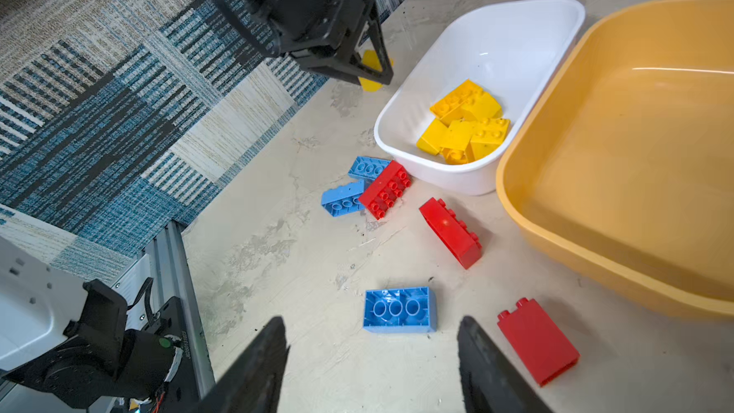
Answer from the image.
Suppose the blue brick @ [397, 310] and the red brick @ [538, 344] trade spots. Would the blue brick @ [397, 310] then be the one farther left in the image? No.
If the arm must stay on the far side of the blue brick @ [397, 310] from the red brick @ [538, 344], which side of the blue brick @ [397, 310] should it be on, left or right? Left.
